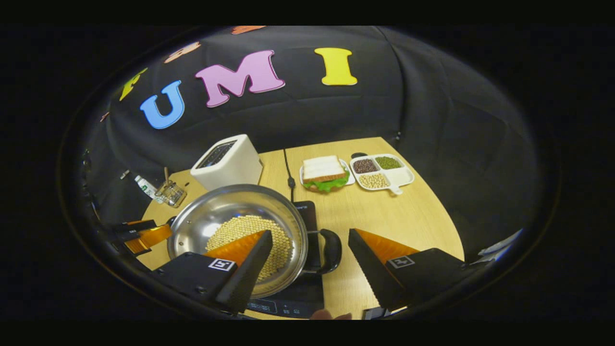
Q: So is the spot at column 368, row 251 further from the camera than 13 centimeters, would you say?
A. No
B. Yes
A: A
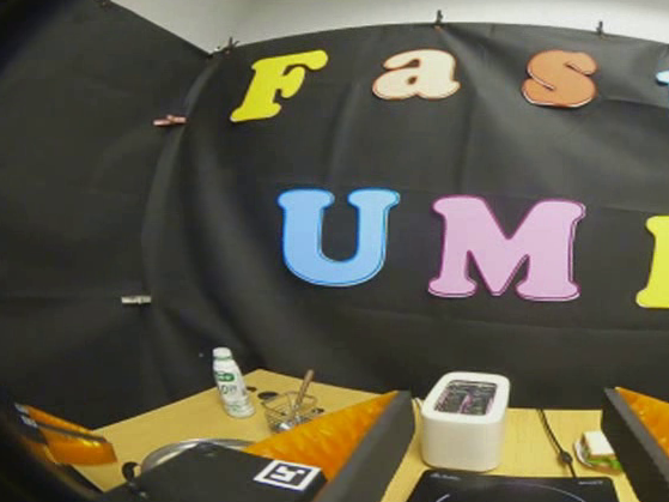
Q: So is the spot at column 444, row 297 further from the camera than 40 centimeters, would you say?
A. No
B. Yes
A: B
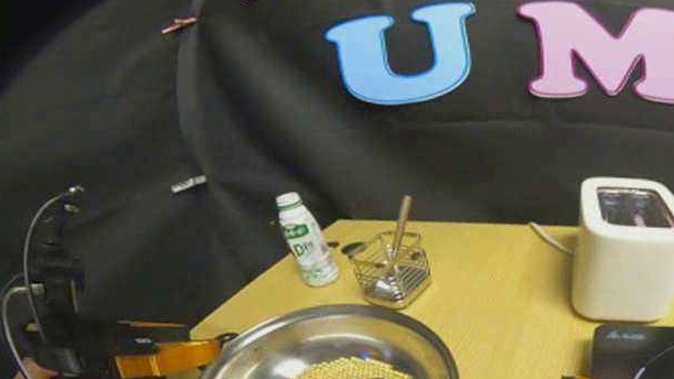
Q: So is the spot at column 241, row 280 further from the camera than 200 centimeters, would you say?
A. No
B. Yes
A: A
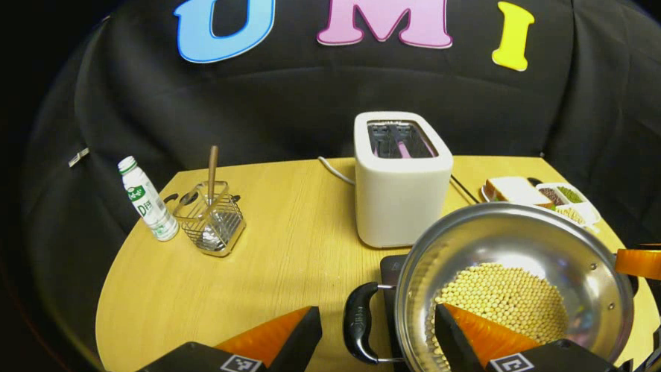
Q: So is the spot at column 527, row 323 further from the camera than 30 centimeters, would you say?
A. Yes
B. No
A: B
